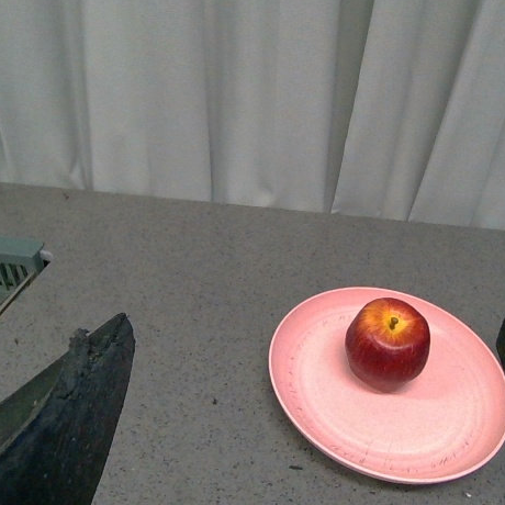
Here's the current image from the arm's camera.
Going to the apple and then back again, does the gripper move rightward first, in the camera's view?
Yes
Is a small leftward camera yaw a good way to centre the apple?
No
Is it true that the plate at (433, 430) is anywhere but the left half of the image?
Yes
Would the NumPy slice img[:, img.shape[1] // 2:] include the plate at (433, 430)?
Yes
